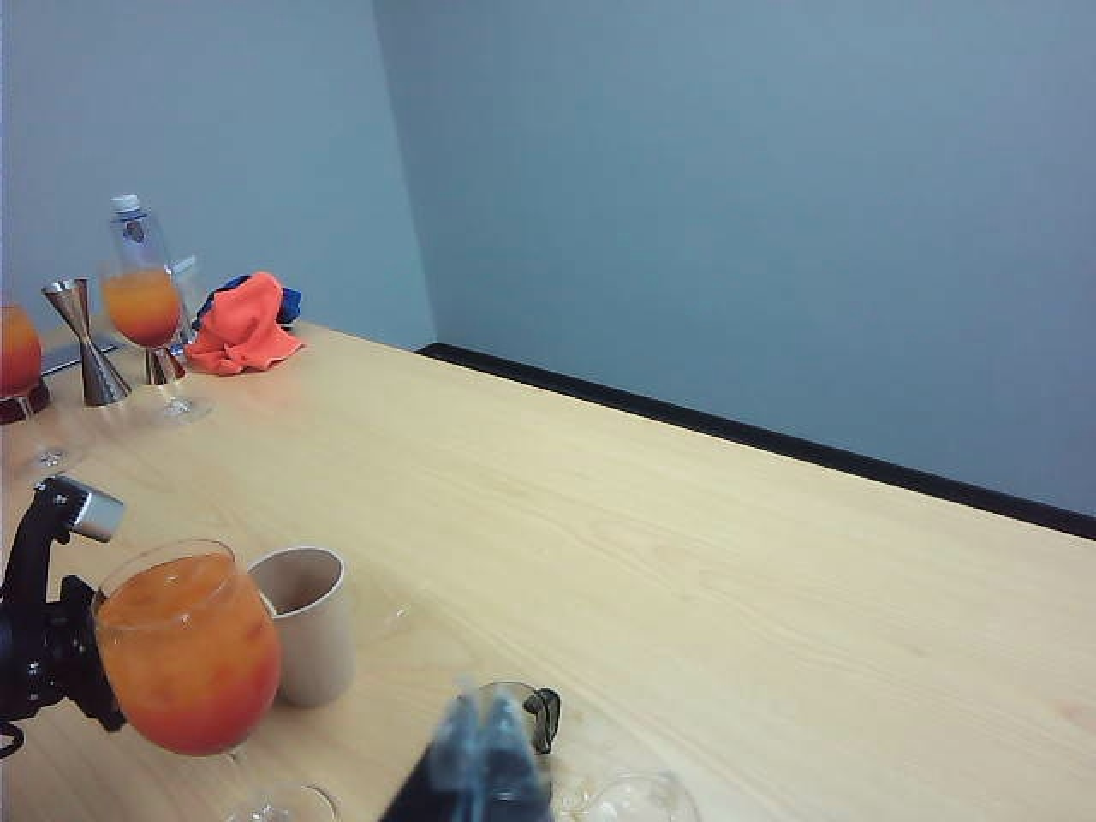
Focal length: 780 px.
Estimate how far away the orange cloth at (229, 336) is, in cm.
110.6
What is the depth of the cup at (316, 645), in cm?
54.1
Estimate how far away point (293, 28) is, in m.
2.06
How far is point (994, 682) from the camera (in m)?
0.52
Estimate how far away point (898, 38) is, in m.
1.42
